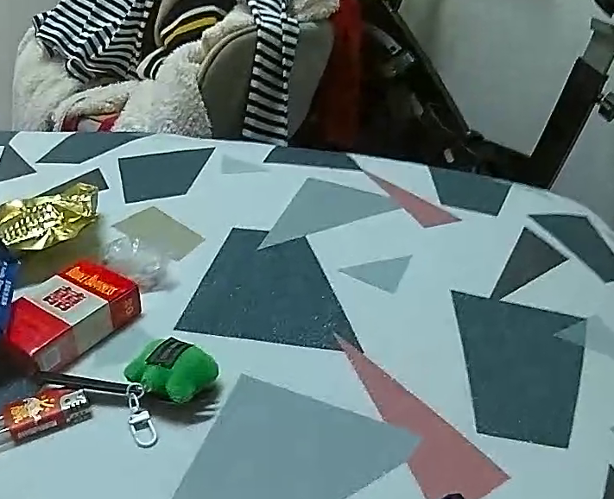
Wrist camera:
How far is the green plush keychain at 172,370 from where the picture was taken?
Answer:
26.5cm
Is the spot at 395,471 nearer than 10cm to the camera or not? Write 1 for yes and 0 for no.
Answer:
0
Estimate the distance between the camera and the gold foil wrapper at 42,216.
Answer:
37.1cm
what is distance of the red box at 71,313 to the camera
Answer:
29.4cm
